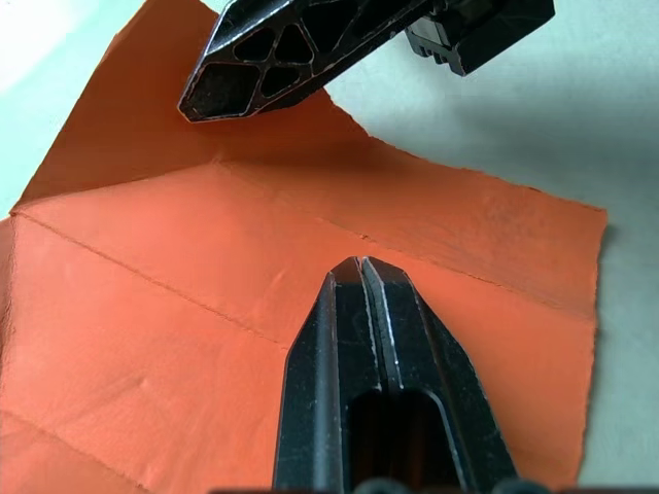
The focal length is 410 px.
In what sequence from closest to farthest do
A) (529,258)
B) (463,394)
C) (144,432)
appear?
1. (463,394)
2. (144,432)
3. (529,258)

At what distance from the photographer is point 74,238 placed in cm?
10.7

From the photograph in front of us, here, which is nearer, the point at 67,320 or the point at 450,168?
the point at 67,320

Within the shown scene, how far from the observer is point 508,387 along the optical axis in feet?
0.281

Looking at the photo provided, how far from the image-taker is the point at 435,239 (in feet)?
0.363

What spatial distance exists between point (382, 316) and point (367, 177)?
6.6cm

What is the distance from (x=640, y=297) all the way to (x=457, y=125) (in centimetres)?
7.2

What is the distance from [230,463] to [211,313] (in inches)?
1.33

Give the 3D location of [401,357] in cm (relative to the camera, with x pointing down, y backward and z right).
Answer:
(1.7, -6.0, 1.1)

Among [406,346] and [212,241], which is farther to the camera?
[212,241]

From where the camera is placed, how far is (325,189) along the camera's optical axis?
0.119m

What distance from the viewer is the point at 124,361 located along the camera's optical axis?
0.091 meters

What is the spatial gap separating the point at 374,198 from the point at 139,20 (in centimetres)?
7.8

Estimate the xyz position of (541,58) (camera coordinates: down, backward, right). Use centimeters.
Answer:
(-7.1, -15.2, 8.0)

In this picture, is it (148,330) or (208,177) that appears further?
(208,177)

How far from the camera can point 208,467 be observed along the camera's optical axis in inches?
3.10

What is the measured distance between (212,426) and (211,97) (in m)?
0.077

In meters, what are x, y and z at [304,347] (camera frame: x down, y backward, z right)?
(0.017, -0.067, -0.004)

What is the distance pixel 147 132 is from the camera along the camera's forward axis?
0.112 metres

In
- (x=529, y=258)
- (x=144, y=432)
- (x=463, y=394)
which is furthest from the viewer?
(x=529, y=258)

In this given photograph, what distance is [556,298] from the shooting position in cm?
9.8

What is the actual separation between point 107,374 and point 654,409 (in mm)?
115

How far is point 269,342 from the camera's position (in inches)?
3.69
